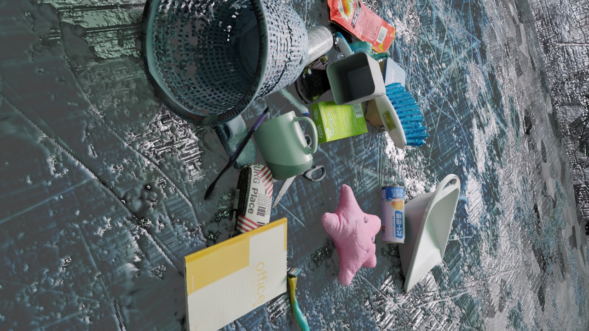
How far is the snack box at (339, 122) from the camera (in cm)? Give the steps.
Edge pixels: (314, 123), (363, 112)
Physical size parallel to the image plane ≈ 11.0 cm
Size in pixels = √((363 − 314)² + (123 − 112)²) = 50 px
Focal length ≈ 420 px
Distance from the camera = focal length × physical size / size in pixels = 420 × 11.0 / 50 = 92.4 cm
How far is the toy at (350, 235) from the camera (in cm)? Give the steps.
Edge pixels: (343, 184), (367, 268)
Physical size parallel to the image plane ≈ 18.3 cm
Size in pixels = √((367 − 343)² + (268 − 184)²) = 87 px
Distance from the camera = focal length × physical size / size in pixels = 420 × 18.3 / 87 = 88.3 cm
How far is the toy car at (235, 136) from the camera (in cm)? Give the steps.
Edge pixels: (228, 121), (251, 164)
Physical size parallel to the image plane ≈ 8.3 cm
Size in pixels = √((251 − 228)² + (164 − 121)²) = 49 px
Distance from the camera = focal length × physical size / size in pixels = 420 × 8.3 / 49 = 71.1 cm
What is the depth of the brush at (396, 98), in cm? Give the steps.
Edge pixels: (338, 32), (402, 148)
Physical size parallel to the image plane ≈ 30.4 cm
Size in pixels = √((402 − 338)² + (148 − 32)²) = 132 px
Distance from the camera = focal length × physical size / size in pixels = 420 × 30.4 / 132 = 96.7 cm
